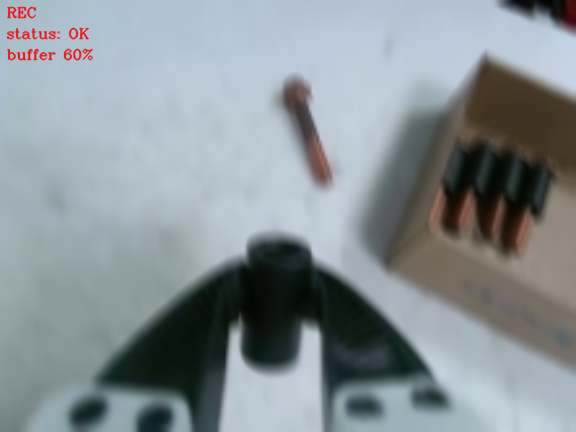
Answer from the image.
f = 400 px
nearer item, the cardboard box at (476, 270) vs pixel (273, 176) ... the cardboard box at (476, 270)
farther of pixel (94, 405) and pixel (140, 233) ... pixel (140, 233)
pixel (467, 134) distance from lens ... 28 centimetres
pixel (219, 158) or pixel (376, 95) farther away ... pixel (376, 95)
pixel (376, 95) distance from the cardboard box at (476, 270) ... 15 centimetres
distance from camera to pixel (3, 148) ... 23 centimetres
